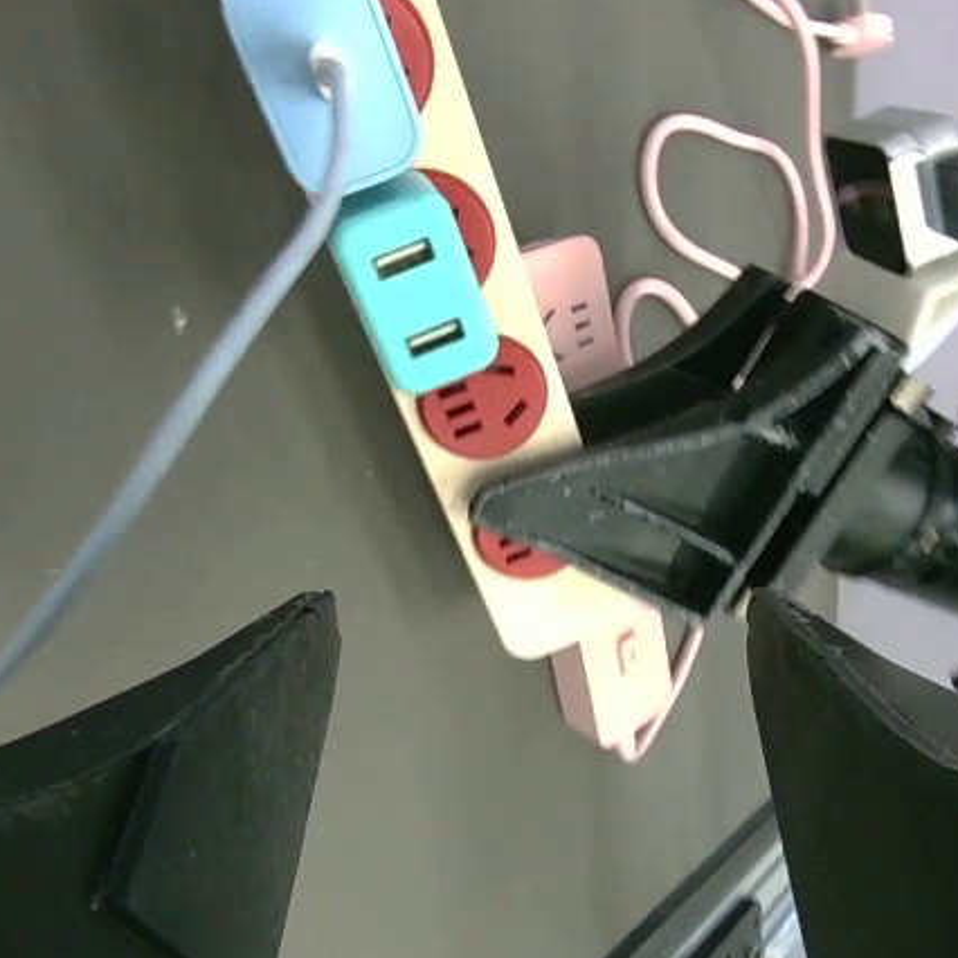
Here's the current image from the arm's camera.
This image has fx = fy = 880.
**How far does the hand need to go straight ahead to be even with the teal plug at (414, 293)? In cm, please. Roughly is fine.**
7

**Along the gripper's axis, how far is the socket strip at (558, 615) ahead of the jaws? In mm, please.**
72

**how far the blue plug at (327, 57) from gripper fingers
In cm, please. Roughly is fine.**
10

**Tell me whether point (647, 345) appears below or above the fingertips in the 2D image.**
above

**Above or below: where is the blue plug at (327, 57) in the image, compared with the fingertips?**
above

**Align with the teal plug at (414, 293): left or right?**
left

